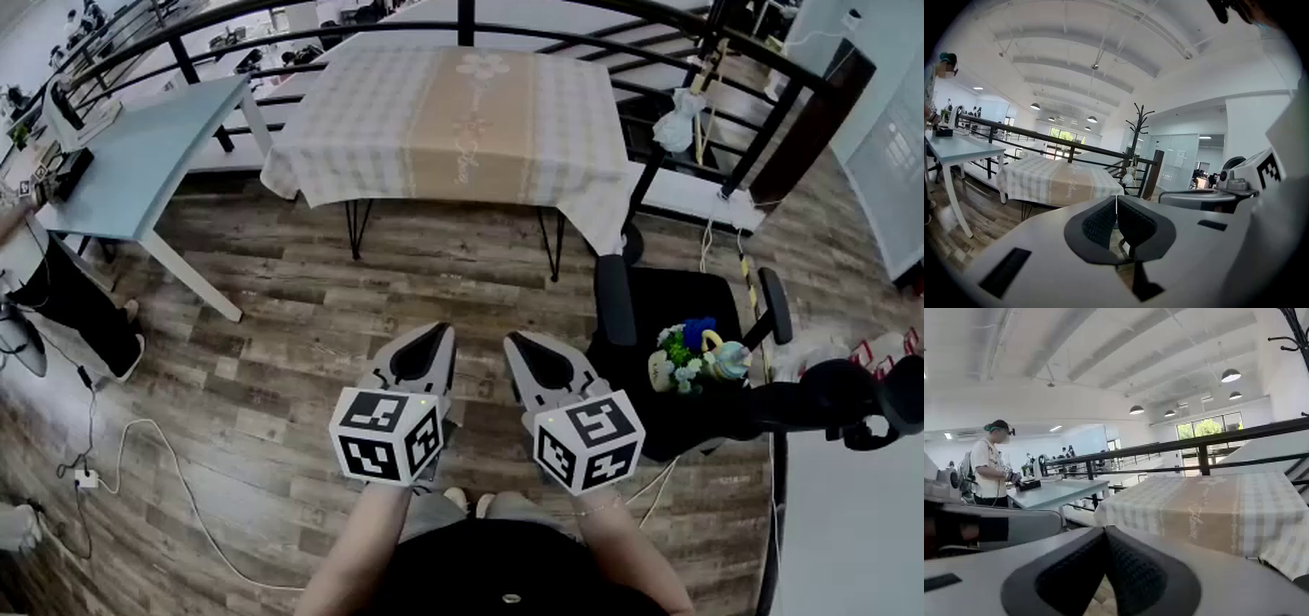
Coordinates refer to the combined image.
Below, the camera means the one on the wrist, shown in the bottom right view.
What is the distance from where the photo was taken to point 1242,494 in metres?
0.652

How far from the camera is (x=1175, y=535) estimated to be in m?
0.703

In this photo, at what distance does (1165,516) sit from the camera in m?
0.724

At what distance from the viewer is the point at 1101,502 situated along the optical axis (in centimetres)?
100.0

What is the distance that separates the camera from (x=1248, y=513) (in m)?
0.497

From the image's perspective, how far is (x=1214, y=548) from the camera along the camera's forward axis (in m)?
0.591

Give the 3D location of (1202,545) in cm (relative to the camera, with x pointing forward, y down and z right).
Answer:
(62.3, 35.2, 36.2)

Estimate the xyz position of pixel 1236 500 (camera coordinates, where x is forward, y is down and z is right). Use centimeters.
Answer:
(62.5, 16.9, 51.3)

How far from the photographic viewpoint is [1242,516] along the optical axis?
511mm

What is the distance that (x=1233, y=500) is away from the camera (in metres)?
0.629
